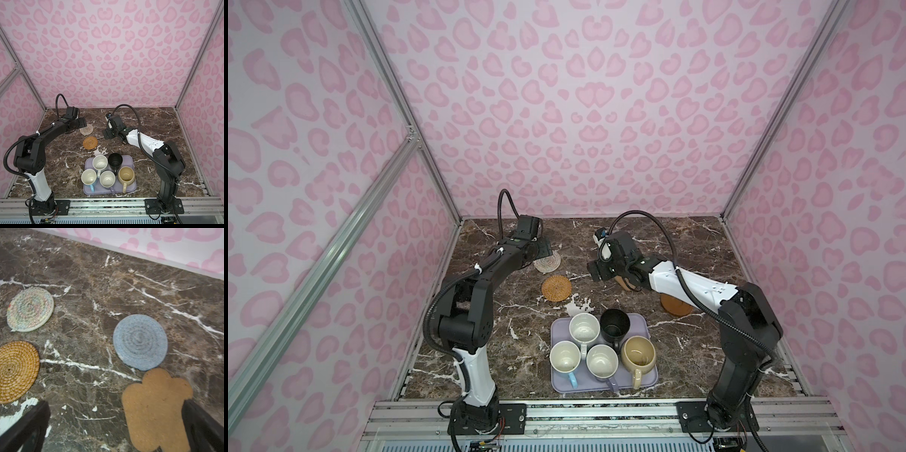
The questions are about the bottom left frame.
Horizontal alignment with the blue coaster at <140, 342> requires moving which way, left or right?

right

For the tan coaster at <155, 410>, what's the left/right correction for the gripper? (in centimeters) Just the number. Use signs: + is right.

+6.8

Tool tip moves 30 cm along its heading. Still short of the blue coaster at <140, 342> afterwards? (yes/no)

No.

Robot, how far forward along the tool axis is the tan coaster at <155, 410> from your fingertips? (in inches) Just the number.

3.2

